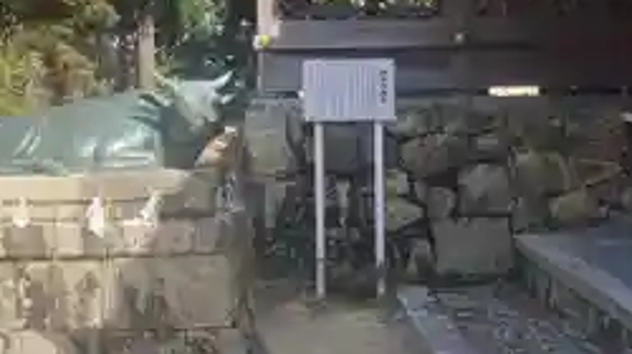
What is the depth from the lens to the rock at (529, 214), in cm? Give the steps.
Opposite edges: (511, 214), (547, 214)
Real span across the view ≈ 22.3 cm
Apparent span = 547 − 511 = 36 px
Focal length ≈ 1270 px
Distance from the camera = focal length × real span ÷ apparent span = 1270 × 22.3 ÷ 36 = 786.7 cm
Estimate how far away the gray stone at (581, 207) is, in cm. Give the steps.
Opposite edges: (551, 223), (605, 204)
Real span across the view ≈ 35.4 cm
Apparent span = √((605 − 551)² + (223 − 204)²) = 57 px
Distance from the camera = focal length × real span ÷ apparent span = 1270 × 35.4 ÷ 57 = 788.7 cm
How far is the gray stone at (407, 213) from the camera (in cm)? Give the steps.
Opposite edges: (386, 215), (424, 215)
Real span across the view ≈ 23.8 cm
Apparent span = 424 − 386 = 38 px
Distance from the camera = focal length × real span ÷ apparent span = 1270 × 23.8 ÷ 38 = 795.4 cm
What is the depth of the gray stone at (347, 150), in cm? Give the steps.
Opposite edges: (347, 125), (347, 176)
Real span across the view ≈ 32.6 cm
Apparent span = 176 − 125 = 51 px
Distance from the camera = focal length × real span ÷ apparent span = 1270 × 32.6 ÷ 51 = 811.8 cm
